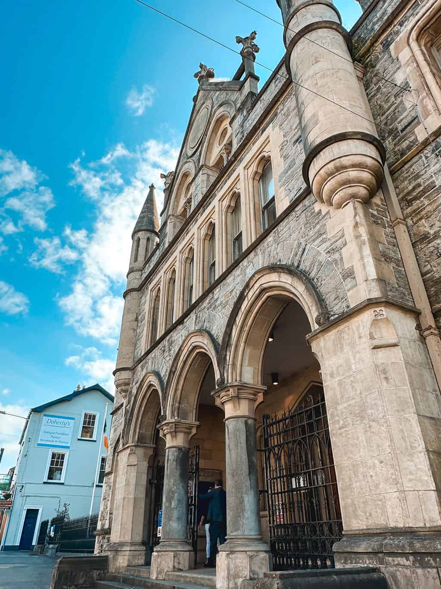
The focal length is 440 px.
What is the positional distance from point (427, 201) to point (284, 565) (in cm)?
535

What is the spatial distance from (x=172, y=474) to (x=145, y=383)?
319cm

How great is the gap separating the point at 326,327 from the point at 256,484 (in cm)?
279

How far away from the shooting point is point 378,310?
472cm

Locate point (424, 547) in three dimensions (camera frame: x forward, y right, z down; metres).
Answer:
(3.48, 1.61, 2.00)

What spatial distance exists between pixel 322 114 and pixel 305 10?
2.68m

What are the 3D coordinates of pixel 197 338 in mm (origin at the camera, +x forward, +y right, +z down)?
(8969, -470, 892)

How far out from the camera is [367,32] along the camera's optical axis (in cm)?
750

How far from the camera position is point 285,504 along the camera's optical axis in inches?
261

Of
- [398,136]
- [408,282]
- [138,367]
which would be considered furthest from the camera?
[138,367]

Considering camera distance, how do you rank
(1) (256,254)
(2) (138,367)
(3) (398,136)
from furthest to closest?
(2) (138,367)
(1) (256,254)
(3) (398,136)

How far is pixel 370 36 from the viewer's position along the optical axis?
7379 millimetres

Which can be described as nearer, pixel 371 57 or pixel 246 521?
pixel 246 521

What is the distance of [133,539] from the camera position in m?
10.0

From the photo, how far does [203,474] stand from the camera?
11.6 meters

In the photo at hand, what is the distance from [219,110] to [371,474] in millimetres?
10751

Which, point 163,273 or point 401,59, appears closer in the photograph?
point 401,59

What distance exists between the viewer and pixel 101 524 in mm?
12578

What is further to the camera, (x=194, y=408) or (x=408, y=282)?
(x=194, y=408)

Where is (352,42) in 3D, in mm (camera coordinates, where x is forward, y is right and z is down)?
(7582, 2284, -4333)

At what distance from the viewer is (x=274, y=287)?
6.80m

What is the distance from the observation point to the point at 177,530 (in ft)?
27.0

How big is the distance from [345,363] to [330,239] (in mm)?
1770
